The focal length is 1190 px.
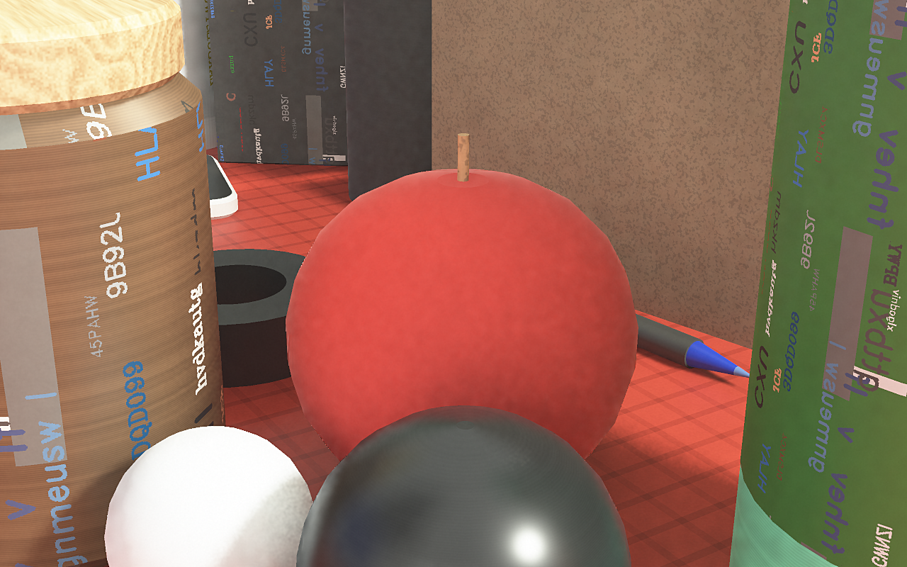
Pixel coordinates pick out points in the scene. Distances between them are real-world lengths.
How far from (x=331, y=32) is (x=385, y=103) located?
0.076 metres

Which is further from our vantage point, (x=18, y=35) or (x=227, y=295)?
(x=227, y=295)

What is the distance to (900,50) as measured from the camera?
15.7cm

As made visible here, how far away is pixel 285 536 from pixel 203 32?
37.5 centimetres

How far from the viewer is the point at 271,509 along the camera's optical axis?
0.709ft

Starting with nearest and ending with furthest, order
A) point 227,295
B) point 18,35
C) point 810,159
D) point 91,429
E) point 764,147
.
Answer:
1. point 810,159
2. point 18,35
3. point 91,429
4. point 764,147
5. point 227,295

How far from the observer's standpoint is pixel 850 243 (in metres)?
0.171

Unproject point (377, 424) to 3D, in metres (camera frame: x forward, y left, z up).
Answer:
(0.243, 0.016, -0.029)

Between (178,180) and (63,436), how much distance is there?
55 mm

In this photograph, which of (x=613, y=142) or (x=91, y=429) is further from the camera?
(x=613, y=142)

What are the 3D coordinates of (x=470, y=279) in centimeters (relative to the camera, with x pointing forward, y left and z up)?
(23.7, -0.3, 0.1)

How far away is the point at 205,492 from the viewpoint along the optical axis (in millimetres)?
212

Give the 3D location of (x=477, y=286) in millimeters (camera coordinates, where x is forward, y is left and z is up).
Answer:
(237, -5, -1)

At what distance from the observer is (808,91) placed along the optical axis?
17.5 centimetres

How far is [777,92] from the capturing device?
32.9 centimetres

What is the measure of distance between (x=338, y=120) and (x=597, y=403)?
0.307 m

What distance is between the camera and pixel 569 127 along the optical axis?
38.5cm

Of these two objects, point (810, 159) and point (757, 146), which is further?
point (757, 146)

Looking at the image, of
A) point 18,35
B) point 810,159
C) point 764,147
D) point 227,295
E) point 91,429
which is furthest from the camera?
point 227,295

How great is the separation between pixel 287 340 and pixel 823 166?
0.136 meters

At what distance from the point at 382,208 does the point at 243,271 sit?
0.409ft

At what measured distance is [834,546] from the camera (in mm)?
185

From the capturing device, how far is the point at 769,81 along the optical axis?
32.9 centimetres
